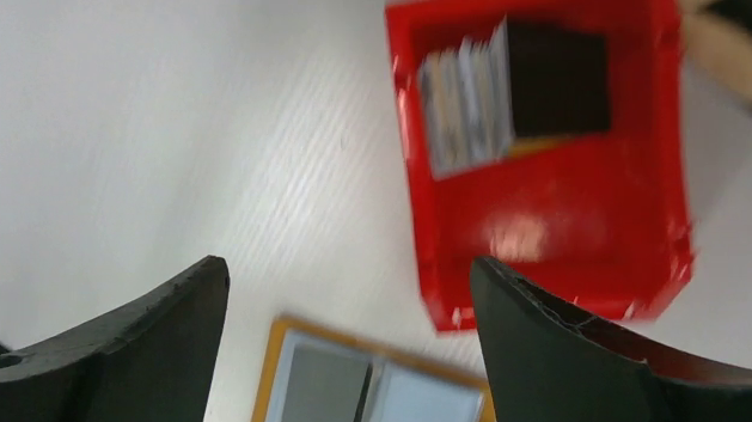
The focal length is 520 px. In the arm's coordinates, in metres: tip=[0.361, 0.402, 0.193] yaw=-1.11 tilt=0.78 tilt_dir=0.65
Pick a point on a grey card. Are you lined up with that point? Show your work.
Grey card: at (328, 379)
Where the gripper would land if lowered straight down: (404, 198)
Gap right in the picture ≈ -0.050 m
Gap up in the picture ≈ -0.124 m
Picture right, in the arm's axes = (cos(yaw), sin(yaw)) = (cos(-1.11), sin(-1.11)) = (0.445, -0.896)
Picture up, in the arm's axes = (-sin(yaw), cos(yaw)) = (0.896, 0.445)
Move = gap right * picture right + gap up * picture up = -0.050 * (0.445, -0.896) + (-0.124) * (0.896, 0.445) = (-0.133, -0.010) m
Goal = tip + move = (0.361, 0.402) + (-0.133, -0.010) = (0.228, 0.392) m
Distance to move = sqrt((-0.133)^2 + (-0.010)^2) = 0.133 m
Lined up (within 0.02 m)? 0.133 >= 0.02, so no
